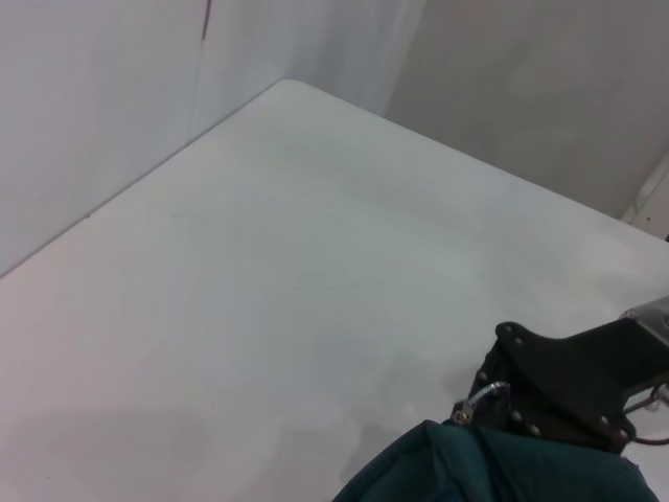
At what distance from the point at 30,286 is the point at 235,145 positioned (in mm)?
259

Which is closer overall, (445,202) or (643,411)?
(643,411)

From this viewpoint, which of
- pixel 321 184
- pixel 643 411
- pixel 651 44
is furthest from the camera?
pixel 651 44

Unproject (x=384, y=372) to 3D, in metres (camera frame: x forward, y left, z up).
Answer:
(0.460, -0.040, -0.086)

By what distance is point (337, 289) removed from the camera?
51.2 cm

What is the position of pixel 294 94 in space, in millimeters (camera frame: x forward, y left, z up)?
(740, 39, 185)

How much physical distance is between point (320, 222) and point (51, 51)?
27.4 cm

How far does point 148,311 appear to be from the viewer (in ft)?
1.431

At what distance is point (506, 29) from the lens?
1.511m

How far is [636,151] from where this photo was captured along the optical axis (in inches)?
63.22

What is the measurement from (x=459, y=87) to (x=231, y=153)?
1.138 m

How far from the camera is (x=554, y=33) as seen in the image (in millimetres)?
1488

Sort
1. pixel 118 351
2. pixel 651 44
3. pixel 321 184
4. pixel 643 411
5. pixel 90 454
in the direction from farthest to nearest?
pixel 651 44, pixel 321 184, pixel 643 411, pixel 118 351, pixel 90 454

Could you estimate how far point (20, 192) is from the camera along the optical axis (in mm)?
393

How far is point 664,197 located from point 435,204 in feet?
4.028

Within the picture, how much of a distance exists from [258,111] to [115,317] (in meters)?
0.334

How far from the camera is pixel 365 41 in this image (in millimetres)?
1082

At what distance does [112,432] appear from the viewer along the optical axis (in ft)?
1.191

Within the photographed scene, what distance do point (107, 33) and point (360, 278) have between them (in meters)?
0.263

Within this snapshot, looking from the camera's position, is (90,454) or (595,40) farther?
(595,40)

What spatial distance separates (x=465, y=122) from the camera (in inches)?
65.42

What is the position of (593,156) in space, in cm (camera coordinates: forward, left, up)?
(163.3, -67.4, 24.8)
